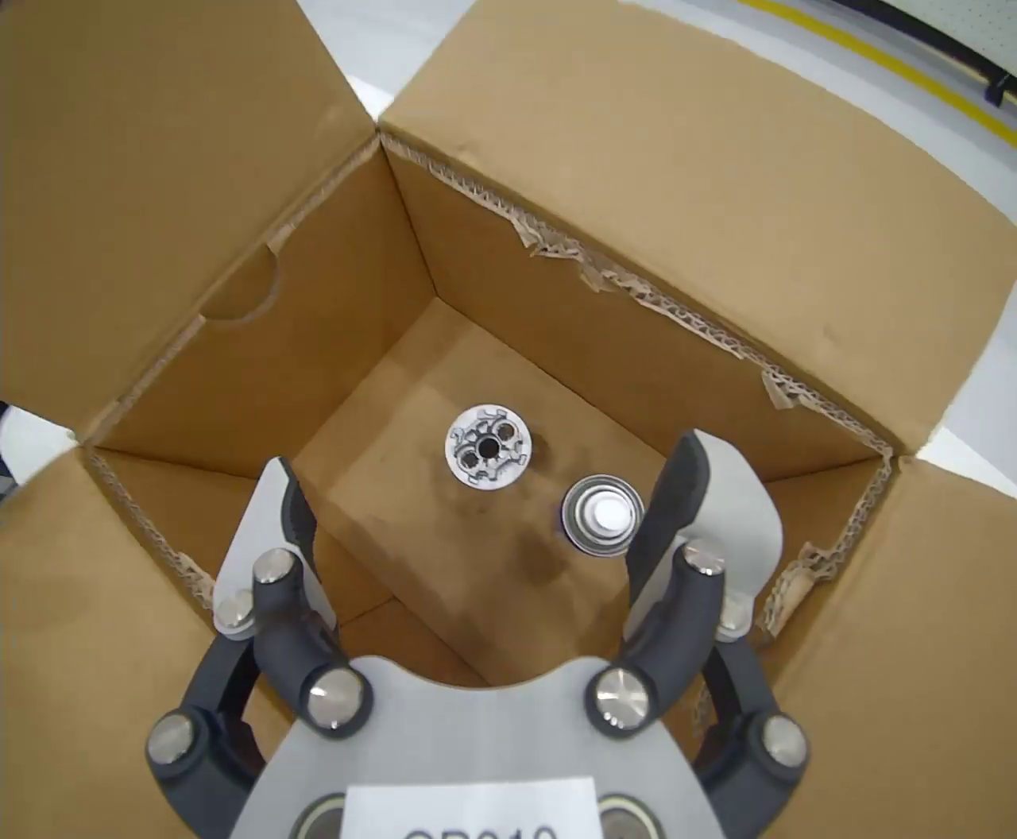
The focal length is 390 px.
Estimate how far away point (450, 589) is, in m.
0.290
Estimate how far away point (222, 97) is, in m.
0.159
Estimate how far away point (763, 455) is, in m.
0.206
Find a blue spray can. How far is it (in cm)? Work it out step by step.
Pixel: (603, 513)
Edge pixels: (581, 551), (618, 478)
Size in pixels = sqrt((618 - 581)^2 + (551 - 478)^2) = 82 px
Real size ≈ 4.3 cm
Distance from the camera = focal length * real size / size in pixels = 390 * 4.3 / 82 = 20.5 cm
